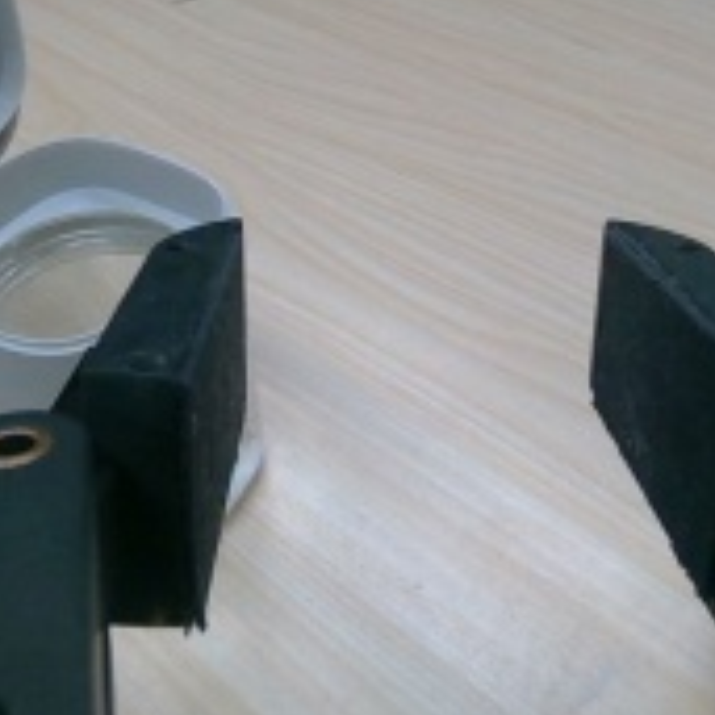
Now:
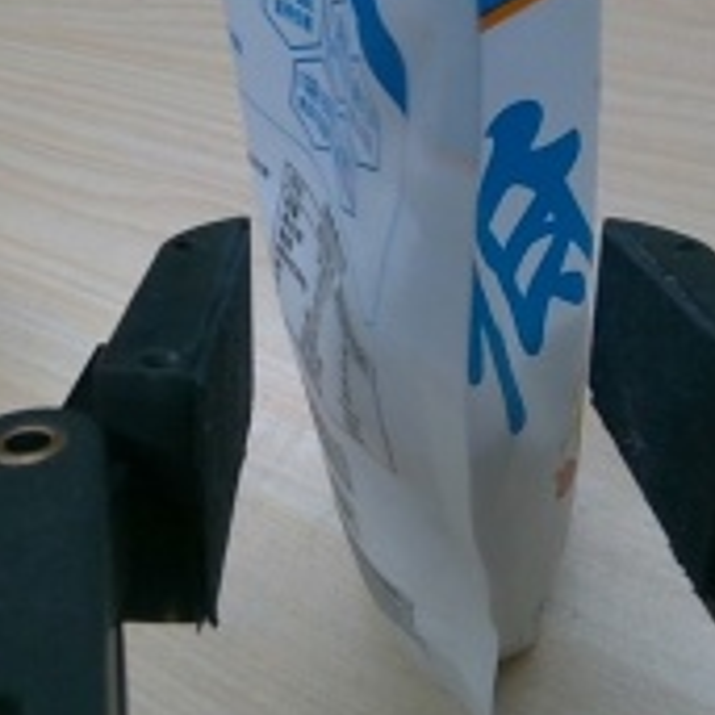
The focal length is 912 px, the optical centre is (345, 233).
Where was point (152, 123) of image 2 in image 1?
[507, 271]
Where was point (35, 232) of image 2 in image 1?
[408, 349]
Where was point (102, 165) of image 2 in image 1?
[464, 300]
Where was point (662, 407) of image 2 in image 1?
on the gripper
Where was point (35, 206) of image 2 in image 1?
[405, 325]
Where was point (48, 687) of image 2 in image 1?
on the gripper
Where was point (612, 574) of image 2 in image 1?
out of view
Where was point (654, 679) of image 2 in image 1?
out of view
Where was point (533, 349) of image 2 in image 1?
out of view
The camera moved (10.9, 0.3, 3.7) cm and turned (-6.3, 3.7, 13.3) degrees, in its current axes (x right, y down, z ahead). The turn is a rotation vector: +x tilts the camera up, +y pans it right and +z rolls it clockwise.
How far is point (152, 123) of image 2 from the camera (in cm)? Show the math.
Same point in image 1: (507, 271)
Lens distortion: small
With the camera's turn undone = (507, 271) rotated by (6.3, -3.7, -13.3) degrees = (441, 140)
Parallax in x = 441 − 152 = 289 px
Pixels from centre = 441 − 345 = 96 px
Depth = (focal length × move right − pixels from centre × move ahead) ÷ parallax = (912 × 10.9 − 96 × 3.7) ÷ 289 = (9940.8 − 355.2) ÷ 289 = 9585.6 ÷ 289 = 33.2 cm
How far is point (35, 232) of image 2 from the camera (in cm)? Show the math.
Same point in image 1: (408, 349)
Lens distortion: small
With the camera's turn undone = (408, 349) rotated by (6.3, -3.7, -13.3) degrees = (362, 238)
Parallax in x = 362 − 35 = 327 px
Pixels from centre = 362 − 345 = 17 px
Depth = (focal length × move right − pixels from centre × move ahead) ÷ parallax = (912 × 10.9 − 17 × 3.7) ÷ 327 = (9940.8 − 62.9) ÷ 327 = 9877.9 ÷ 327 = 30.2 cm
